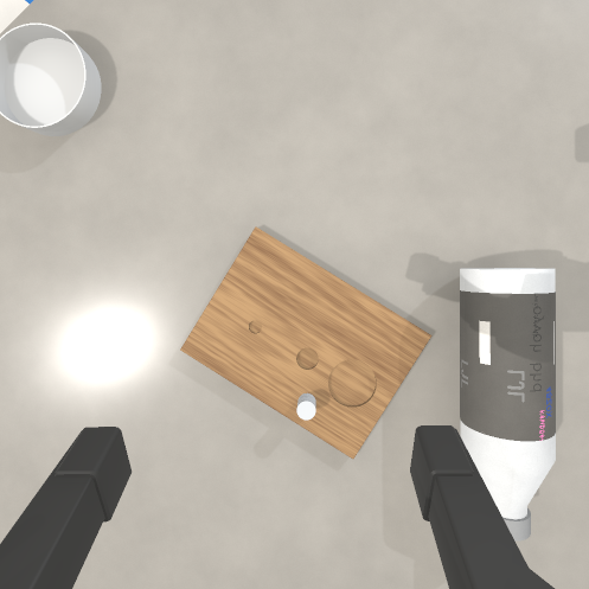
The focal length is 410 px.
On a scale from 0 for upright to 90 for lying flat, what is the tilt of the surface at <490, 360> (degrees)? 48 deg.
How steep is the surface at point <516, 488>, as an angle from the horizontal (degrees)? 26 deg.
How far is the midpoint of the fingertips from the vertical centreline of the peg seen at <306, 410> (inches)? 2.1 in.
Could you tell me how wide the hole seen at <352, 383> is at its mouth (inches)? 1.4 in.
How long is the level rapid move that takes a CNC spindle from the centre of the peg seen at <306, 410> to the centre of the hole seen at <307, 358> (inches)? 1.3 in.
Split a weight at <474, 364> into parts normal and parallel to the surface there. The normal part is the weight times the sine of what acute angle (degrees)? 26 deg.
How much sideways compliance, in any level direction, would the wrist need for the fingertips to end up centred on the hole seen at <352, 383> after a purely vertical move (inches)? 2.2 in.
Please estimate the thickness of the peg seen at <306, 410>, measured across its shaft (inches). 0.5 in.
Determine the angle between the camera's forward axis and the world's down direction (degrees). 5 deg.
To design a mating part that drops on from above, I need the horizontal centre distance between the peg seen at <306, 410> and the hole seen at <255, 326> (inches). 2.7 in.
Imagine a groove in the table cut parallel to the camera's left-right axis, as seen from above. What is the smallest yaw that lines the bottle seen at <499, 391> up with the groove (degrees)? 89 deg.
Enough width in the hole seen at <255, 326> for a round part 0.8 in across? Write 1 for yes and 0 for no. 0
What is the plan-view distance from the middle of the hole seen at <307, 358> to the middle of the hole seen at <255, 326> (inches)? 1.8 in.
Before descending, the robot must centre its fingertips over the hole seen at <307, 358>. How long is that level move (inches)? 0.9 in.
